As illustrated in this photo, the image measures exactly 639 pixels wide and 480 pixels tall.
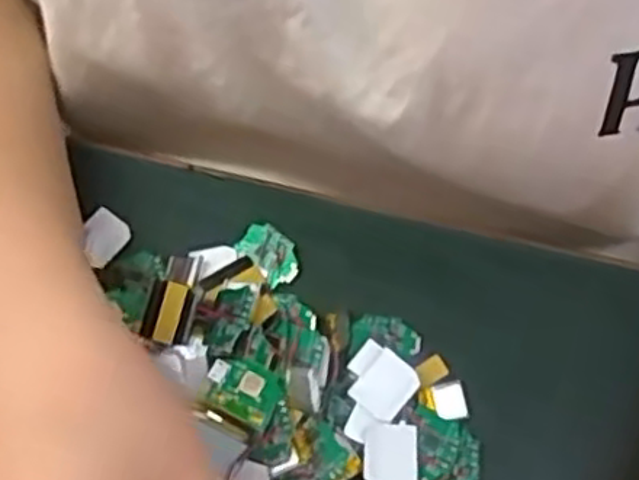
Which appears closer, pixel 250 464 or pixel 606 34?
pixel 606 34

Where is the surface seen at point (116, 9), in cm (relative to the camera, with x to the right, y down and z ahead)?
(-5.9, -6.7, 25.9)

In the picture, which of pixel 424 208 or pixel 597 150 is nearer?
pixel 597 150

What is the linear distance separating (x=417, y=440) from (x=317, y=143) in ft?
0.36

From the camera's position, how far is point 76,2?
0.874 feet

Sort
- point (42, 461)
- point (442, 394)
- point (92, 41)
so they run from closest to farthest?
point (42, 461)
point (92, 41)
point (442, 394)

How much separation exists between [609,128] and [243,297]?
13.7 cm

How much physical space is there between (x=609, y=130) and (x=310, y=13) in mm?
90

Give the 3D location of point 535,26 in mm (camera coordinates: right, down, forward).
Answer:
(54, -53, 220)

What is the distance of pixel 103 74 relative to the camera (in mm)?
302

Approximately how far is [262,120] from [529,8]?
0.364 feet

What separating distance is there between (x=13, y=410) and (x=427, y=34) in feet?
0.47

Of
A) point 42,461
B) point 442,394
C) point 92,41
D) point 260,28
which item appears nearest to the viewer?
point 42,461

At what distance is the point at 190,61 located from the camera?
0.886 feet

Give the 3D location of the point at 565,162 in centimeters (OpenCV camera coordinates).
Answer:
(7.5, -2.4, 26.7)

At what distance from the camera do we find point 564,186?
28.6 centimetres

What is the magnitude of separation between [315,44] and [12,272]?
104 millimetres

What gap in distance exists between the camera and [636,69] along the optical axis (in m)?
0.23

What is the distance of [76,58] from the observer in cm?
29.8

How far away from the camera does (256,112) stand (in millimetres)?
294

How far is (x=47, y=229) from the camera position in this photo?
26.3 cm

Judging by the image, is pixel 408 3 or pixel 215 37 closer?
pixel 408 3

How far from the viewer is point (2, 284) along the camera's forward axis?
0.24 m
